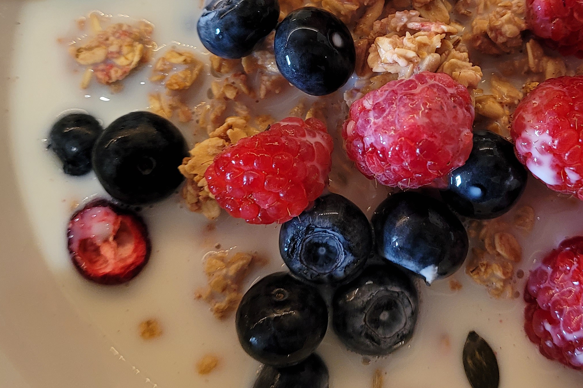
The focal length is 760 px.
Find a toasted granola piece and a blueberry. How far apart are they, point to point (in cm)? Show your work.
Toasted granola piece: at (405, 53), depth ≈ 11.4 cm
Blueberry: at (281, 320), depth ≈ 11.0 cm
Gap across the image ≈ 4.3 cm
Depth gap = 11.4 − 11.0 = 0.4 cm
Distance = √(gap across the image² + depth gap²) = √(4.3² + 0.4²) = 4.3 cm
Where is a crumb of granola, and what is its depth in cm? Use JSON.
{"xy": [113, 49], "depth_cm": 12.5}
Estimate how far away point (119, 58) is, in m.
0.125
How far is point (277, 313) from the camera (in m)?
0.110
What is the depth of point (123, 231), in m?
0.120
